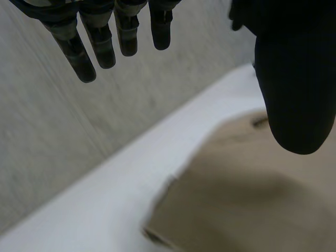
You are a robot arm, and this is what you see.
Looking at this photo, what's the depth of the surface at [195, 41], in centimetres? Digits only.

77.0

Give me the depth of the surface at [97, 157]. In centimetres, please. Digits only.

59.2

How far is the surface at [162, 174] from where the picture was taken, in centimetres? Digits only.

36.4

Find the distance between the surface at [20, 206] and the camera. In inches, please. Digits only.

19.6

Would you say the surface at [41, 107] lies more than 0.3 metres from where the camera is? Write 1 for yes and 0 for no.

1

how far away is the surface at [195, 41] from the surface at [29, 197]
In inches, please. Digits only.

28.2

